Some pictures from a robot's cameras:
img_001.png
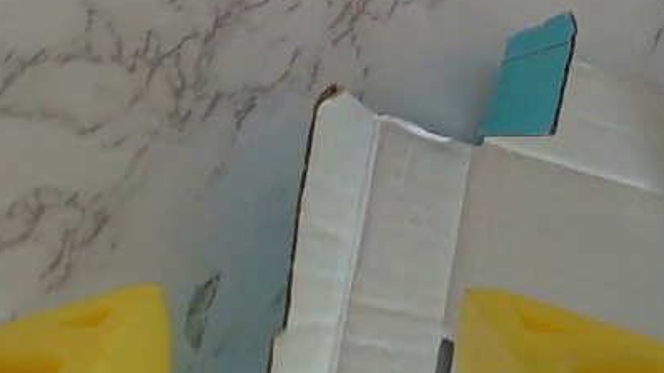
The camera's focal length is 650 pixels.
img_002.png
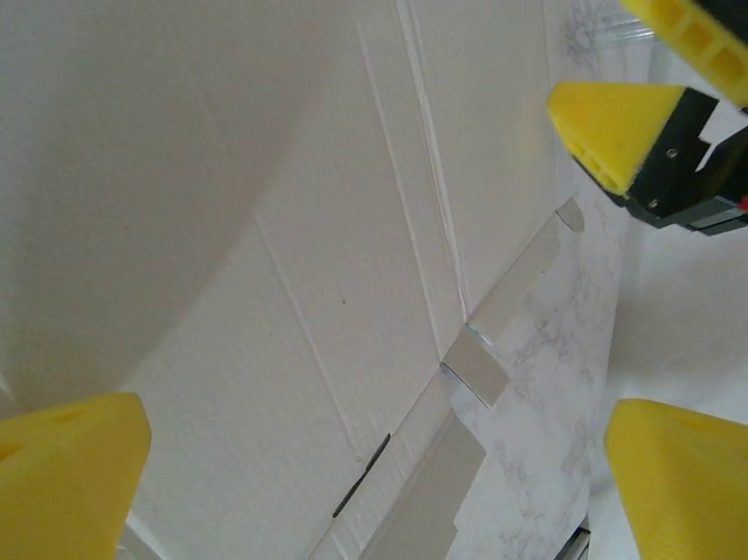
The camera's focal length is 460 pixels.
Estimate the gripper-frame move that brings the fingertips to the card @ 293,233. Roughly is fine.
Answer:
3 centimeters to the left, 2 centimeters up and 6 centimeters forward, gripper frame.
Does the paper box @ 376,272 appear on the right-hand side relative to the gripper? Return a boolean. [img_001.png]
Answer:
True
